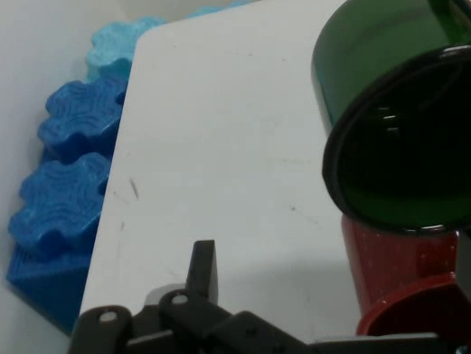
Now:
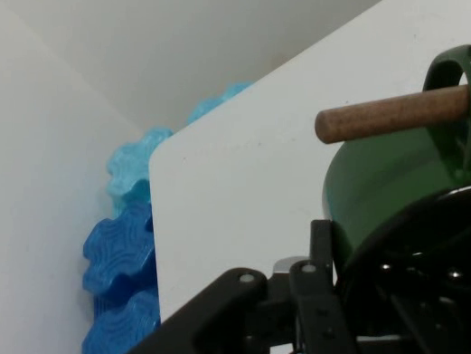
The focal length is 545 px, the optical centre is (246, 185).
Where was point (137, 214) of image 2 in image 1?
[111, 85]
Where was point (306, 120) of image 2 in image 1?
[301, 47]
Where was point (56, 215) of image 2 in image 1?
[30, 60]
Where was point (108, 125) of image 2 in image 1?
[102, 4]
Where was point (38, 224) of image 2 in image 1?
[11, 61]
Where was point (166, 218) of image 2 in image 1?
[141, 94]
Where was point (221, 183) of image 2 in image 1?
[204, 78]
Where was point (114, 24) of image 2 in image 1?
out of view
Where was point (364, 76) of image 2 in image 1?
hidden
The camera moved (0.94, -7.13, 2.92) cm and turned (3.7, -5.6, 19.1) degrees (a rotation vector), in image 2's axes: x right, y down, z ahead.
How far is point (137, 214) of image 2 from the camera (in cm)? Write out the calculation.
Match in image 1: (111, 85)
Lens distortion: small
Without the rotation = (111, 85) rotated by (-3.7, 5.6, -19.1) degrees = (148, 162)
Disparity in y = 162 - 214 = -52 px
Pixels from centre = 162 - 185 = -23 px
Depth = (focal length × move down - pixels from centre × move ahead) / disparity = (545 × (-7.13) - (-23) × 2.92) / (-52) = (-3885.85 - (-67.16)) / (-52) = -3818.69 / (-52) = 73.4 cm
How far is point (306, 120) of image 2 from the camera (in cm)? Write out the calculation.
Match in image 1: (301, 47)
Lens distortion: small
Without the rotation = (301, 47) rotated by (-3.7, 5.6, -19.1) degrees = (311, 63)
Disparity in y = 63 - 120 = -57 px
Pixels from centre = 63 - 185 = -122 px
Depth = (focal length × move down - pixels from centre × move ahead) / disparity = (545 × (-7.13) - (-122) × 2.92) / (-57) = (-3885.85 - (-356.24)) / (-57) = -3529.61 / (-57) = 61.9 cm
